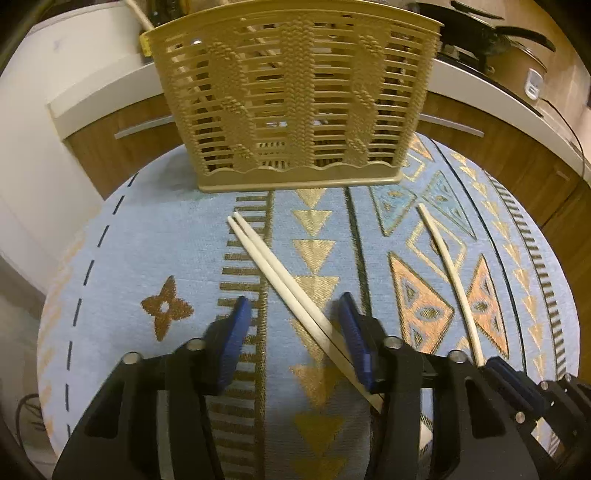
distance from camera to the point at <404, 302> in inches? Reply in plain English. -> From the viewpoint of this photo, the point at <404, 302> is 4.9 inches away.
In this picture, how far from the camera is the point at <331, 387> in inches? Reply in plain English. -> In camera coordinates, the point at <331, 387> has a depth of 4.0 inches.
What's the distance from my viewpoint to the point at <352, 345> in inches? Reply in plain English. -> The point at <352, 345> has a depth from the camera of 3.6 inches.
